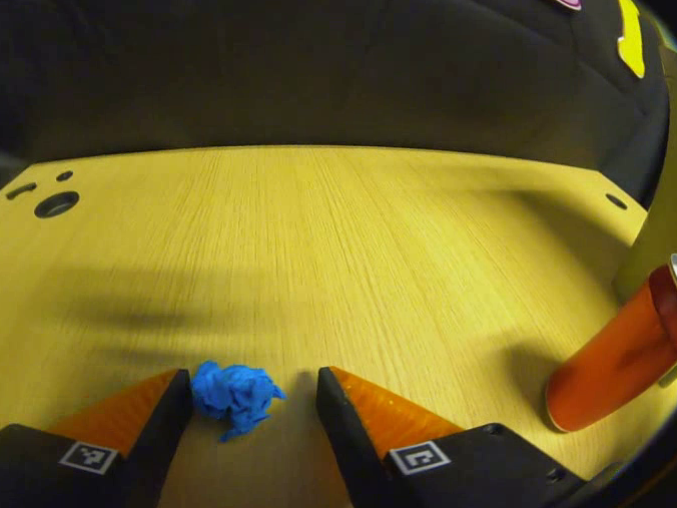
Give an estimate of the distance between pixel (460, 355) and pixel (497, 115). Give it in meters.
0.357 m
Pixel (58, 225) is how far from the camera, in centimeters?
20.7 cm
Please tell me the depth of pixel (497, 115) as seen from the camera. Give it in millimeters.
361 mm
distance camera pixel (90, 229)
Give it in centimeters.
21.2 cm
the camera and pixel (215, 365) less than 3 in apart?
no
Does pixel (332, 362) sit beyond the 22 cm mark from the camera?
no
